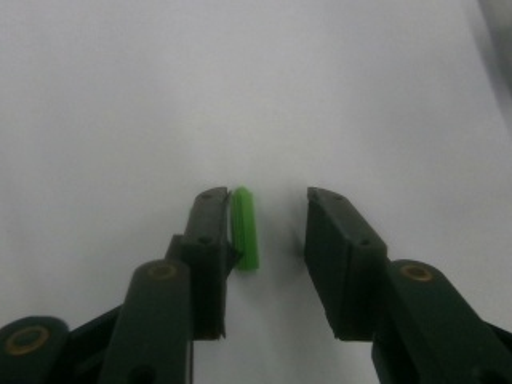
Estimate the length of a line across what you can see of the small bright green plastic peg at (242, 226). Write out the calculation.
Actual span: about 2.6 cm
Endpoints: (239, 188), (247, 270)
Apparent span = sqrt((247 - 239)^2 + (270 - 188)^2) = 82 px
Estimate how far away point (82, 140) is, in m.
0.115
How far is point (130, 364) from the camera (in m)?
0.048
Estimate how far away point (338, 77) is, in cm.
11.5
